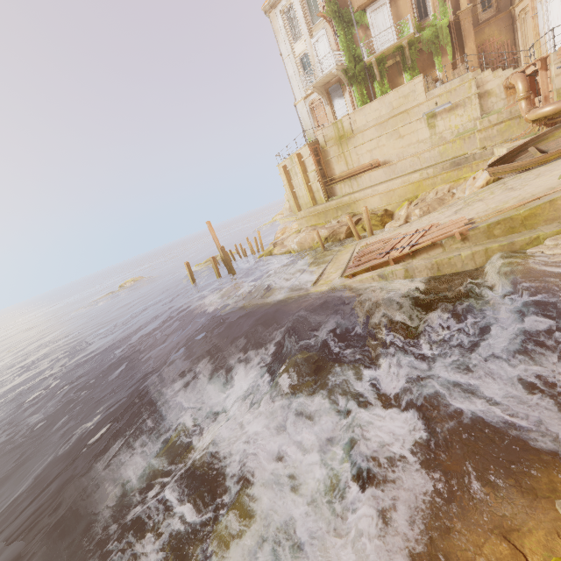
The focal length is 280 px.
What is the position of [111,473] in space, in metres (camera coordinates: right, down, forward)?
(-5.06, 5.79, 8.41)

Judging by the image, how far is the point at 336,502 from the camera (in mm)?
4617

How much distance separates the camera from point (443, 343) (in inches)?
311

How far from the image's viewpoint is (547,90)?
1380cm

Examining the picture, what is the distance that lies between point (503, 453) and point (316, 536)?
3.27m

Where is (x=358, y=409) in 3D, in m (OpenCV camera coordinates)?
(1.82, 3.00, 6.50)

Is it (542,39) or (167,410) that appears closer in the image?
(167,410)

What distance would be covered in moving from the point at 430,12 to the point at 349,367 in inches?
1074

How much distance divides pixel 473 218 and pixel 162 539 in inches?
556

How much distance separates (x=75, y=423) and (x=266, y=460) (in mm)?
10604

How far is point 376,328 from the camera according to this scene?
992cm

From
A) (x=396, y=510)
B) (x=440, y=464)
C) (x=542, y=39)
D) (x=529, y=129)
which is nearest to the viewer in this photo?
(x=396, y=510)

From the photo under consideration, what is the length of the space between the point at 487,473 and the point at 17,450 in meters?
16.8

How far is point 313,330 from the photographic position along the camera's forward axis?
11.7m

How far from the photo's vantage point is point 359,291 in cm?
1246

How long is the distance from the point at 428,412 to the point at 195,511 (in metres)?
5.23

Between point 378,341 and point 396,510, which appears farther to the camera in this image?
point 378,341

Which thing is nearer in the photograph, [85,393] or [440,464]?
[440,464]

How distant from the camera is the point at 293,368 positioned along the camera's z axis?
9680mm

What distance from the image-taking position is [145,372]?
47.8ft

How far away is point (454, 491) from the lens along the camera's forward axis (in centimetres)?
418

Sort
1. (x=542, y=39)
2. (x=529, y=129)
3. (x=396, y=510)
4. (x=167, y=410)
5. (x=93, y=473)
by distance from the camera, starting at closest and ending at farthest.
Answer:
(x=396, y=510) < (x=93, y=473) < (x=167, y=410) < (x=529, y=129) < (x=542, y=39)

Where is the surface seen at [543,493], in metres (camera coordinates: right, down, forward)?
(3.51, 2.83, 3.73)
